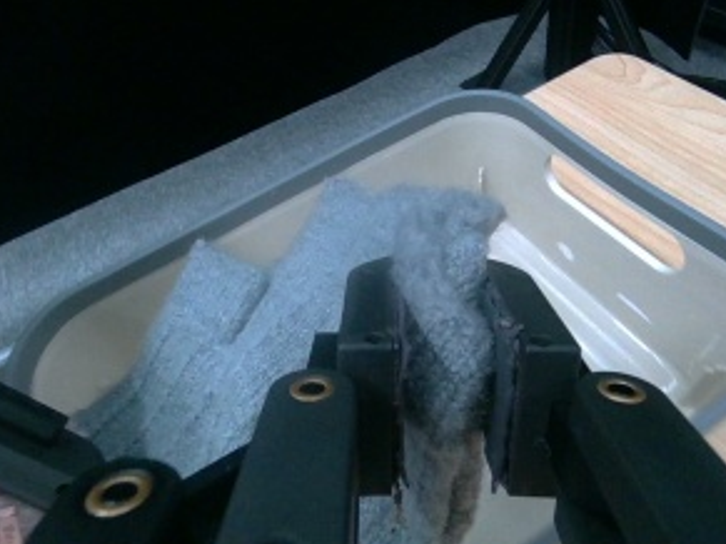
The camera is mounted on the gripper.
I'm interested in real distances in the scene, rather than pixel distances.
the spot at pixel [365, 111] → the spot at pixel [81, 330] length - 110 cm.
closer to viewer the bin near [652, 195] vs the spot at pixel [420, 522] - The spot at pixel [420, 522].
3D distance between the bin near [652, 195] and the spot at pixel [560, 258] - 8 cm.
